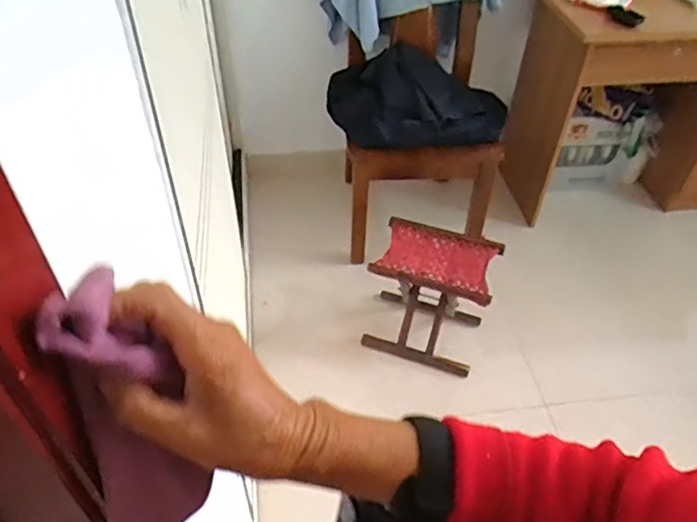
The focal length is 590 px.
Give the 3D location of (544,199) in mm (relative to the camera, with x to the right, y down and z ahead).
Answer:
(788, -246, 2360)

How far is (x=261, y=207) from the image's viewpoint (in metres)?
2.149

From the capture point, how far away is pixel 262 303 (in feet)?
6.091

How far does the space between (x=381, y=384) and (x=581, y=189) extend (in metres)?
1.259

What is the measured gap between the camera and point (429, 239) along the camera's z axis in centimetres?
159.1

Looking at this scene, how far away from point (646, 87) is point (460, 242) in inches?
36.76

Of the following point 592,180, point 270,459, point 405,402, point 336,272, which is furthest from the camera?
point 592,180

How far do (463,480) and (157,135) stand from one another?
412mm

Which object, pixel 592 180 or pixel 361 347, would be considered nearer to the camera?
pixel 361 347

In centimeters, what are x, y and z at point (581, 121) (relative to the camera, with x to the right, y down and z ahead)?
(81.7, -49.0, 206.1)

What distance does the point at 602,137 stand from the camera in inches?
84.45

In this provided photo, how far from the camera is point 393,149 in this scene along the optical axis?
66.66 inches

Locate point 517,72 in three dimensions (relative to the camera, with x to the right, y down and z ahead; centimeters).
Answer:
(58.7, -65.5, 203.9)

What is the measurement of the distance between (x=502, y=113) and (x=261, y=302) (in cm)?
96.9

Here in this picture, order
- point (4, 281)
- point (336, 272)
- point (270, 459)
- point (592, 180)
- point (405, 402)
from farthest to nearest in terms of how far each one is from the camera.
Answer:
point (592, 180) → point (336, 272) → point (405, 402) → point (270, 459) → point (4, 281)

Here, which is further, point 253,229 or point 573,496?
point 253,229

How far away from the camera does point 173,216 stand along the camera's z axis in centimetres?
61.8

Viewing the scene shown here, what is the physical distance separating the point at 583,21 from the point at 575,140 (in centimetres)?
53.6

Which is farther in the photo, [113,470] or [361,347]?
[361,347]

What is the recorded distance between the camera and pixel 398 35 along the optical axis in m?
1.916

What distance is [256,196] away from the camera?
84.54 inches

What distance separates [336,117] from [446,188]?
1.463ft

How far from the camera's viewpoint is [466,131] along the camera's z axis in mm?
1681
